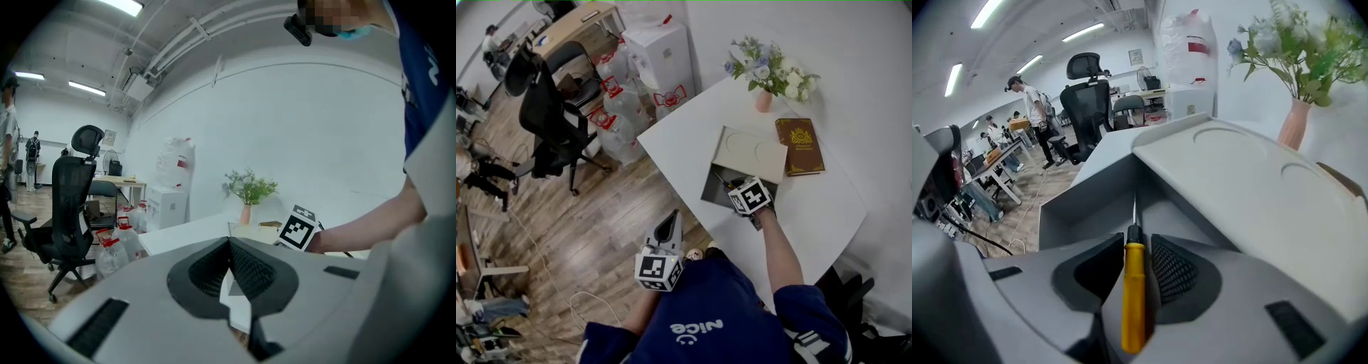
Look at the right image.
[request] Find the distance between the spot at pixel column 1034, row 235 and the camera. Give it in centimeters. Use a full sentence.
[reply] The range from the camera to the spot at pixel column 1034, row 235 is 104.7 centimeters.
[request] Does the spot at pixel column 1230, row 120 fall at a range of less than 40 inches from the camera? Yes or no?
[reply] Yes.
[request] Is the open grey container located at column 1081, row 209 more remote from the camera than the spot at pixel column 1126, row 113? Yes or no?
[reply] No.
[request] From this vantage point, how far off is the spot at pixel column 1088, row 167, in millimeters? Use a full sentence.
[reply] The camera sees the spot at pixel column 1088, row 167 at a depth of 265 millimeters.
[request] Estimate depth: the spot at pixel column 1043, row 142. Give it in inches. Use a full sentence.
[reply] The range from the camera to the spot at pixel column 1043, row 142 is 79.4 inches.
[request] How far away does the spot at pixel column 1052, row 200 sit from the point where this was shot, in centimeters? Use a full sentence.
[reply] The estimated depth of the spot at pixel column 1052, row 200 from the camera is 11.8 centimeters.
